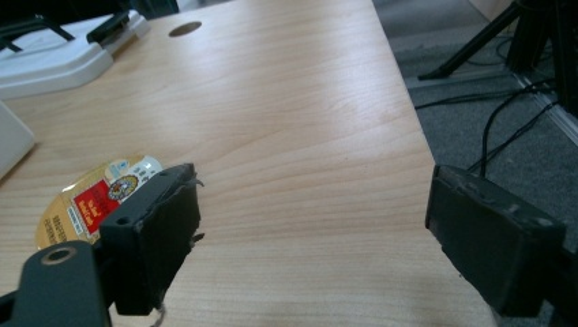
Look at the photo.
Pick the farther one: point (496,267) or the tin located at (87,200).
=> The tin located at (87,200).
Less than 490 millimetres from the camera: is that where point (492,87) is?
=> No.
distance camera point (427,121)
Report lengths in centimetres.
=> 103.7 centimetres.
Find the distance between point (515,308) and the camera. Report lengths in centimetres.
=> 6.4 centimetres.
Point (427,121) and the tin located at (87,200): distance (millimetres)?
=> 1073 millimetres.
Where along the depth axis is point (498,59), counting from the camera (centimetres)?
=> 119.5 centimetres.
